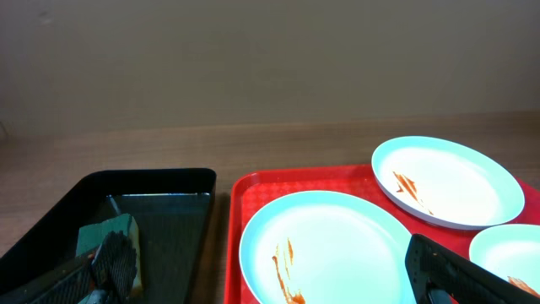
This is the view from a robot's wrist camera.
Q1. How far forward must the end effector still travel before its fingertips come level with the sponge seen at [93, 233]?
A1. Roughly 15.3 cm ahead of the tips.

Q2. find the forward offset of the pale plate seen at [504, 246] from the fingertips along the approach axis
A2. 14.7 cm.

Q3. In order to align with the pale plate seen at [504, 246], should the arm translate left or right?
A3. I'd say right.

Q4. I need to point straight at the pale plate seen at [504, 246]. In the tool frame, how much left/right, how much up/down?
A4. Move the gripper 25.2 cm right and 14.6 cm down.

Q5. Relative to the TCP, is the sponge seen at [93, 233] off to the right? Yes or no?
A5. No.

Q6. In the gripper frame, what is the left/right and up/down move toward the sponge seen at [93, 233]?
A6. Aligning the claw with the sponge seen at [93, 233] in the gripper's own frame takes 19.0 cm left and 13.4 cm down.

